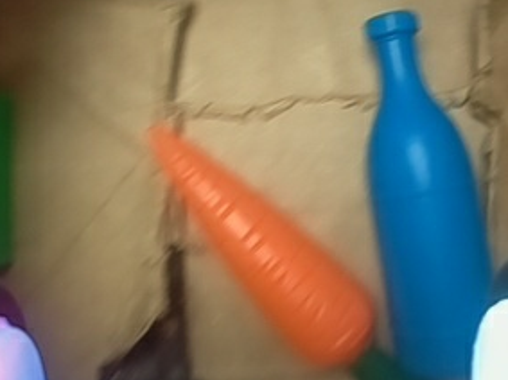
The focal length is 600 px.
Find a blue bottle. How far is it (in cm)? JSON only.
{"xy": [420, 178], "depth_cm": 17.5}
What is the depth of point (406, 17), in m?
0.186
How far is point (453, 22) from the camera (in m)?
0.207
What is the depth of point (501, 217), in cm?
19.4
